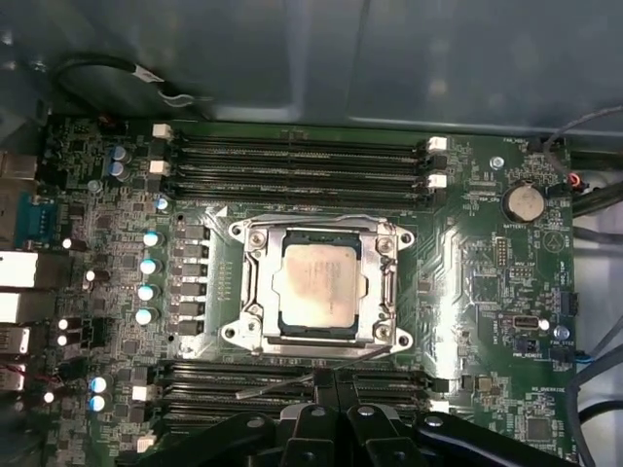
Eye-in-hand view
Please report the distance between the lens and the spot at pixel (597, 200).
Options: 0.228 meters | 0.134 meters
Answer:
0.228 meters
Say how much deeper the spot at pixel (177, 267) sits than the spot at pixel (322, 52).
Options: 0.055 meters | 0.032 meters
Answer:
0.055 meters
Of the spot at pixel (426, 426) and the spot at pixel (137, 233), which sits deeper in the scene?
Options: the spot at pixel (137, 233) | the spot at pixel (426, 426)
Answer:
the spot at pixel (137, 233)
Checking: how far is the spot at pixel (577, 382) from my camera right now?
Options: 0.192 meters | 0.782 meters | 0.388 meters | 0.095 meters
Answer:
0.192 meters
what is distance of the spot at pixel (509, 249) to the camera
Options: 0.704 meters | 1.271 meters | 0.390 meters | 0.216 meters
Answer:
0.216 meters
The spot at pixel (577, 382) to the spot at pixel (426, 426), how far?
Options: 0.228 meters | 0.391 meters | 0.133 meters
Answer:
0.133 meters
